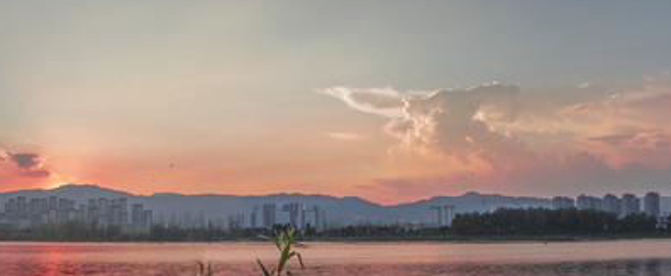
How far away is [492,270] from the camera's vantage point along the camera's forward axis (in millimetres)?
60164

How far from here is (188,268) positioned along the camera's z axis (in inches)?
2524

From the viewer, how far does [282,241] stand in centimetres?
506

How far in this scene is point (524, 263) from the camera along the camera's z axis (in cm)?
7306

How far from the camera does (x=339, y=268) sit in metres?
63.6

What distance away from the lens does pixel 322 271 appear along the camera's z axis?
57687mm

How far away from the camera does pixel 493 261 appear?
7778 cm

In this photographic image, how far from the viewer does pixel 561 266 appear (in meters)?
64.4
